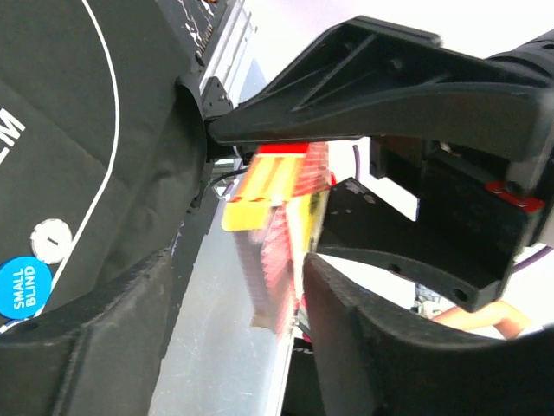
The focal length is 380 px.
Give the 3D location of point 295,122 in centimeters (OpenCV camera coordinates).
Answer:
(0.7, -3.4, 15.2)

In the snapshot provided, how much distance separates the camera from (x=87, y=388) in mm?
65

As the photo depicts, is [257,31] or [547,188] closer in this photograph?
[547,188]

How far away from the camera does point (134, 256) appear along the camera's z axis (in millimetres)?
408

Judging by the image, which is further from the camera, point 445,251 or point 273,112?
point 445,251

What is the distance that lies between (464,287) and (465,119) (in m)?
0.085

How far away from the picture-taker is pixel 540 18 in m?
0.648

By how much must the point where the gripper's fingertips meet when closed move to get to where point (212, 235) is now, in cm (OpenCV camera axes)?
(-8.2, 2.2, 41.3)

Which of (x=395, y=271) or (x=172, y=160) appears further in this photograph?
(x=172, y=160)

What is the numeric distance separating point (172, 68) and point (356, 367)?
47.3 cm

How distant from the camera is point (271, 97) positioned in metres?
0.170

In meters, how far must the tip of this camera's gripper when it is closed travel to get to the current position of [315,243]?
0.057

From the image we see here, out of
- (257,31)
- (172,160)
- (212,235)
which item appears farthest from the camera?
(257,31)

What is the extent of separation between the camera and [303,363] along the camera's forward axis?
3.429ft

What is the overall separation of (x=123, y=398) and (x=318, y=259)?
2.87 inches

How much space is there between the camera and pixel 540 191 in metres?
0.152

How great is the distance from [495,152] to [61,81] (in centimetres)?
34.4

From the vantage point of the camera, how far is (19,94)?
11.26 inches

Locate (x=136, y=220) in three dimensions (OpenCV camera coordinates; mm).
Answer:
(-160, 14, 410)

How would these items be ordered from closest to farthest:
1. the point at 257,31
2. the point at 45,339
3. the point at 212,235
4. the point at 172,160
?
the point at 45,339
the point at 172,160
the point at 212,235
the point at 257,31

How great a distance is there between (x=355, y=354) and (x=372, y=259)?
0.398 ft

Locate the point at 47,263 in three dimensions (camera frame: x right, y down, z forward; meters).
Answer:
(-0.200, 0.049, 0.305)

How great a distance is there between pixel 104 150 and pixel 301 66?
0.270 m

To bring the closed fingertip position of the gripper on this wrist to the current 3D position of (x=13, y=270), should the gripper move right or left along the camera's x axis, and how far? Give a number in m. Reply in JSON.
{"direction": "left", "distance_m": 0.193}

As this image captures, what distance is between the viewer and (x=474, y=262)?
182 millimetres

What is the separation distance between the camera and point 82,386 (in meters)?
0.063

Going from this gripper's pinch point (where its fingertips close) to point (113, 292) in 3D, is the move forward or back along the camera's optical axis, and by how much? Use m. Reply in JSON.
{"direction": "back", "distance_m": 0.055}
